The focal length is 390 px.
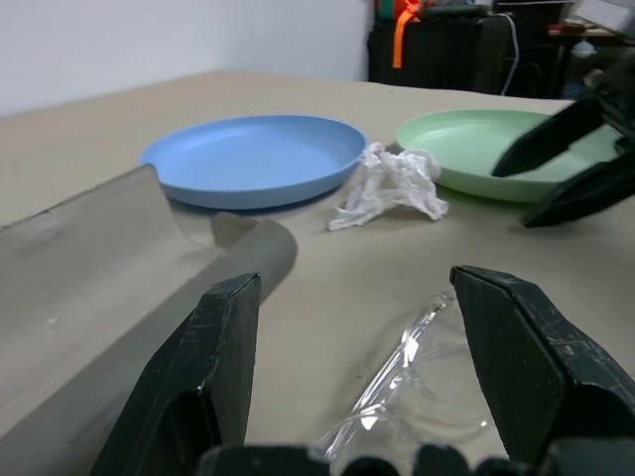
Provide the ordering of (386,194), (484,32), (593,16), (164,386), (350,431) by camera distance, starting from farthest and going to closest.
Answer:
(484,32)
(386,194)
(593,16)
(350,431)
(164,386)

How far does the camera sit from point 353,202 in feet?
0.898

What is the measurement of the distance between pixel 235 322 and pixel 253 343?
0.019 m

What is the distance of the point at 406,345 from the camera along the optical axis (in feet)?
0.568

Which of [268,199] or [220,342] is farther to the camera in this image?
[268,199]

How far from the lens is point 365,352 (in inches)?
6.63

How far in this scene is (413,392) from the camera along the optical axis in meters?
0.153

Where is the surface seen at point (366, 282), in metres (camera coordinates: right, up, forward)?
(0.026, -0.023, 0.209)

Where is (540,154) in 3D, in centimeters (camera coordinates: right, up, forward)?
(14.9, 5.8, 26.0)

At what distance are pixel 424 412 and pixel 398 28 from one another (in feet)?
3.982

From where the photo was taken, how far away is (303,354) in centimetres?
16.8

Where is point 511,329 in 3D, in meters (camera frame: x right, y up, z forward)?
(0.037, -0.017, 0.074)

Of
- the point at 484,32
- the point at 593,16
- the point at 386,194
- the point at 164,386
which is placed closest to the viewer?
the point at 164,386

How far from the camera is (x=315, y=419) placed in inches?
5.55

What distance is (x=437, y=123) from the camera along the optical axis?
41.1cm

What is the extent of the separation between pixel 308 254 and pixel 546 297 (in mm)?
167

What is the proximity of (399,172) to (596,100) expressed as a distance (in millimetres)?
122

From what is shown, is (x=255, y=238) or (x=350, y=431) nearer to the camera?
(x=350, y=431)

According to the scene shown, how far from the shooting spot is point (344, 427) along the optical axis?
0.138 meters

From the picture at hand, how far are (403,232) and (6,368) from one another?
0.217 meters

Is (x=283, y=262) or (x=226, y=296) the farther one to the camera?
(x=283, y=262)

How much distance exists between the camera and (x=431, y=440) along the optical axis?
0.449ft
